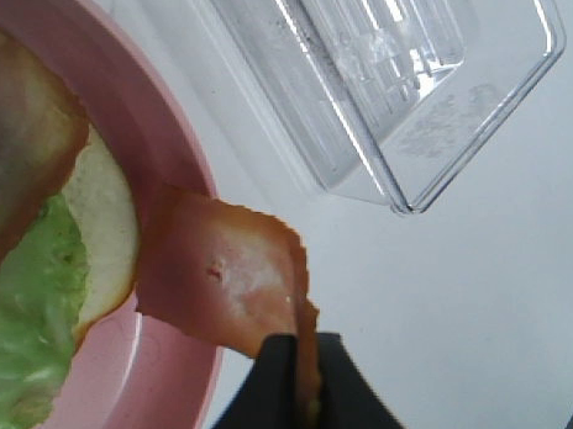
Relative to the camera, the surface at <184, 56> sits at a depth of 22.6 cm.
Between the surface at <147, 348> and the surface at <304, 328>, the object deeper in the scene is the surface at <147, 348>.
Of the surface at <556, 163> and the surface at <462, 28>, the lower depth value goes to the surface at <462, 28>.
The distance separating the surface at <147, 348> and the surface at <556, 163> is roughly 28.5 cm.
